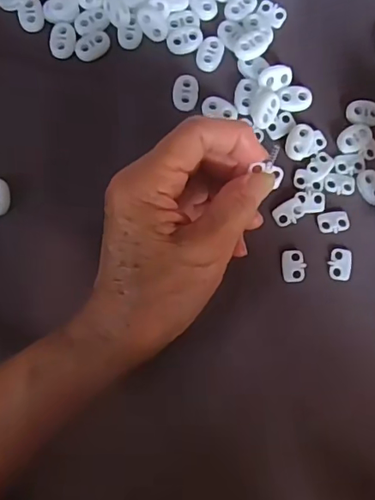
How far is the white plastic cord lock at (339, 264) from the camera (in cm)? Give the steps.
Edge pixels: (339, 247), (339, 281)
Physical span: about 2.0 cm
Apparent span = 281 - 247 = 34 px
Focal length: about 510 px
Distance from the camera = focal length * physical span / apparent span = 510 * 2.0 / 34 = 30.0 cm
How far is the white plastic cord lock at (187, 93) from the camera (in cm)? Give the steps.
Edge pixels: (185, 74), (185, 111)
Physical span: about 2.3 cm
Apparent span = 111 - 74 = 37 px
Distance from the camera = focal length * physical span / apparent span = 510 * 2.3 / 37 = 31.7 cm
